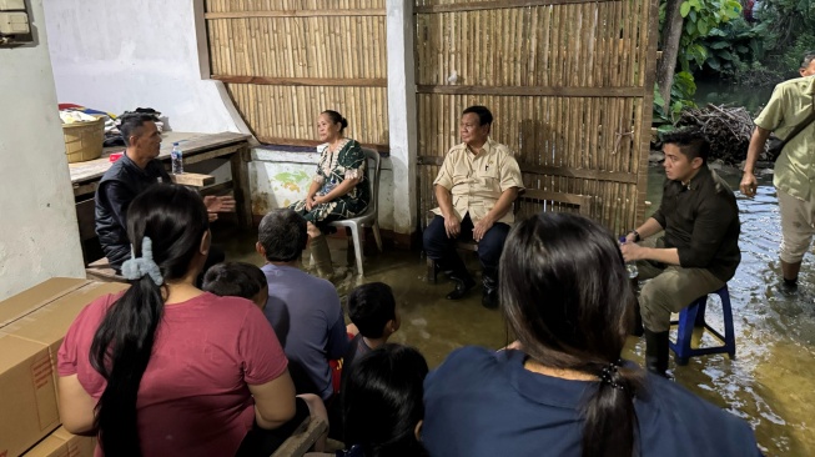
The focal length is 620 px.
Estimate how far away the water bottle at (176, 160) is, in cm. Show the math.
Opposite edges: (175, 142), (178, 174)
True size ≈ 25.0 cm
Size in the image = sqrt((178 - 175)^2 + (174 - 142)^2) = 32 px
Distance from the camera = focal length * true size / size in the image = 620 * 25.0 / 32 = 484.4 cm
